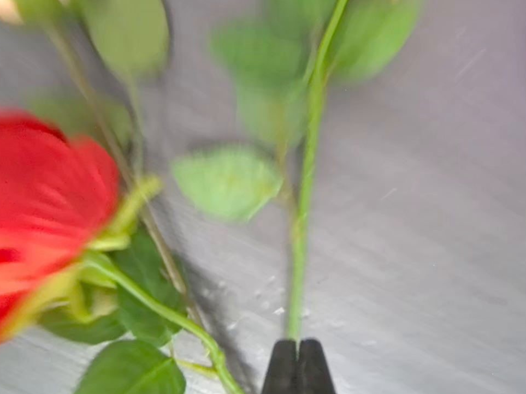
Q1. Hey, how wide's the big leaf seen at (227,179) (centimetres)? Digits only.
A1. 4.6

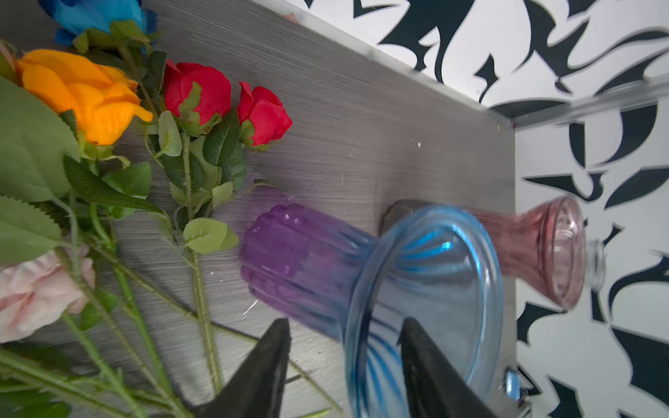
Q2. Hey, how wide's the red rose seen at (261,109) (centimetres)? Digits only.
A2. 4.4

